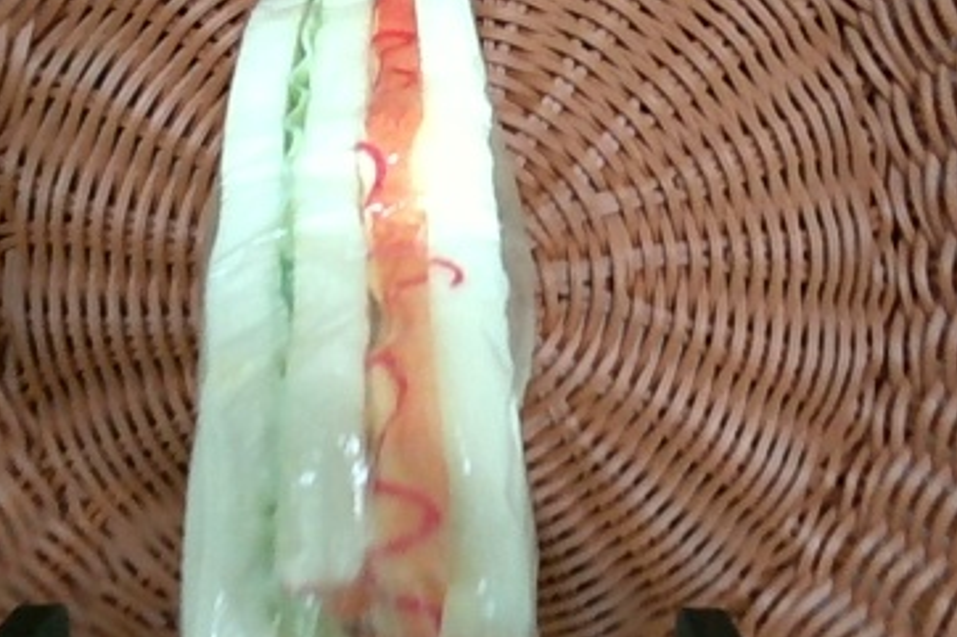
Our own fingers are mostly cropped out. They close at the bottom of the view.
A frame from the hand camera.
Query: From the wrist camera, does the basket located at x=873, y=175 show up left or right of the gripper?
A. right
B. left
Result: A
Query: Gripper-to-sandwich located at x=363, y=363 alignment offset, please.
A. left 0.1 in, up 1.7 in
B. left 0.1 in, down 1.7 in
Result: A
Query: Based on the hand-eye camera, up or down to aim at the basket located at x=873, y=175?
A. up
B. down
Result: A
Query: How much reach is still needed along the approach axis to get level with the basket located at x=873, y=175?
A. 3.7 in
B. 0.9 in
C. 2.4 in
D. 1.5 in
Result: A
